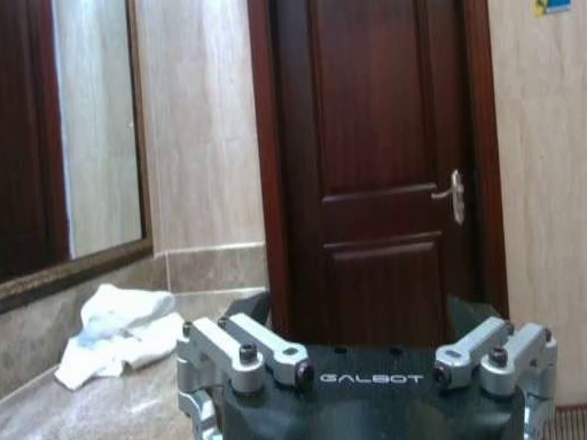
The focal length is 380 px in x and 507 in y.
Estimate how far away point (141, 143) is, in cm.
125.5
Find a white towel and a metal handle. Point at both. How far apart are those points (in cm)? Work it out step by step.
White towel: pixel (133, 325), depth ≈ 91.5 cm
Metal handle: pixel (456, 190), depth ≈ 141.0 cm
Difference in the image plane ≈ 97.2 cm
Depth difference = 141.0 - 91.5 = 49.5 cm
Total distance = sqrt(difference in the image plane^2 + depth difference^2) = sqrt(97.2^2 + 49.5^2) = 109.1 cm
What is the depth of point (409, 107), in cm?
143.6
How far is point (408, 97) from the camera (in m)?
1.44
